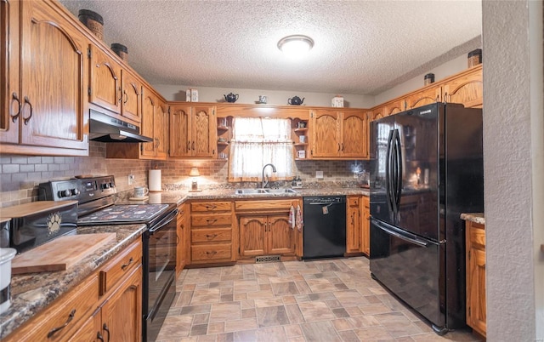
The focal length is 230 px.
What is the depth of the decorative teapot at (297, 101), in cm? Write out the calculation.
Endpoints: (287, 100), (304, 101)
Real size ~ 25.5 cm
Apparent size = sqrt((304 - 287)**2 + (101 - 100)**2) = 17 px
Depth = focal length * real size / apparent size = 230 * 25.5 / 17 = 345.0 cm
